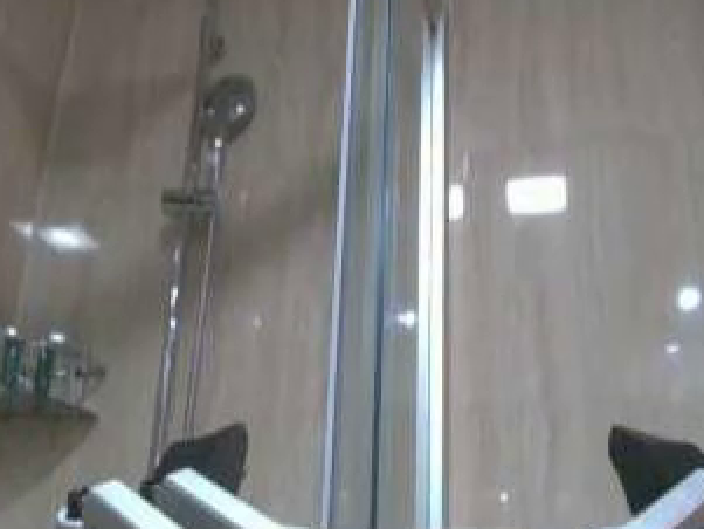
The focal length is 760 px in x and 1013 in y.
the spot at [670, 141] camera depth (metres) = 1.3
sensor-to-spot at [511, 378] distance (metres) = 1.2
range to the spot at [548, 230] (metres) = 1.3
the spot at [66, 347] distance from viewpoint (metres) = 1.5
